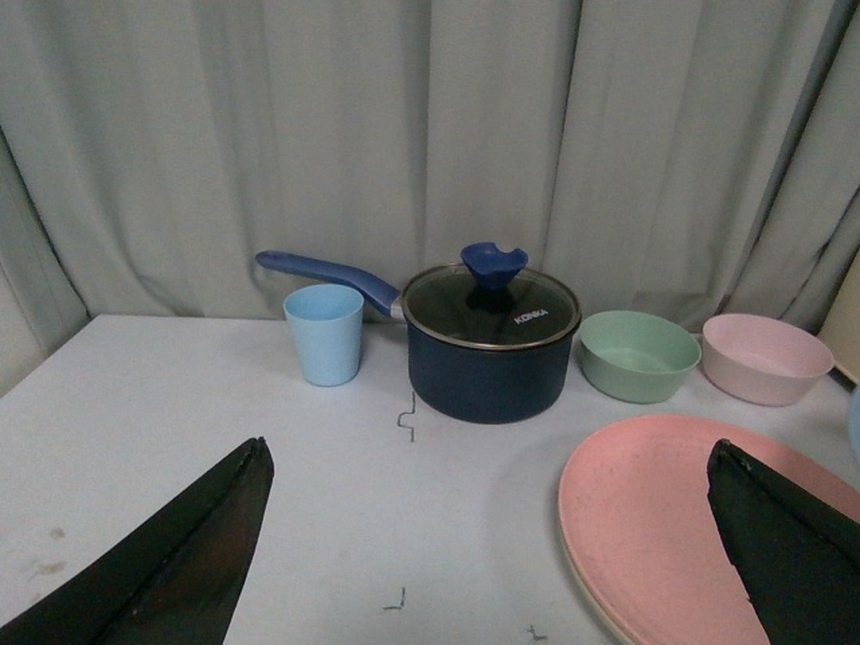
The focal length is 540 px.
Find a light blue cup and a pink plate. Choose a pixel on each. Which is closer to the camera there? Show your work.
Light blue cup: at (332, 329), depth ≈ 49.5 cm
Pink plate: at (652, 565), depth ≈ 35.9 cm
Comparison: 35.9 < 49.5
Closer to the camera: pink plate
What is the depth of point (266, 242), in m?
0.578
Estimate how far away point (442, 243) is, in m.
0.566
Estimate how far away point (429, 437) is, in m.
0.482
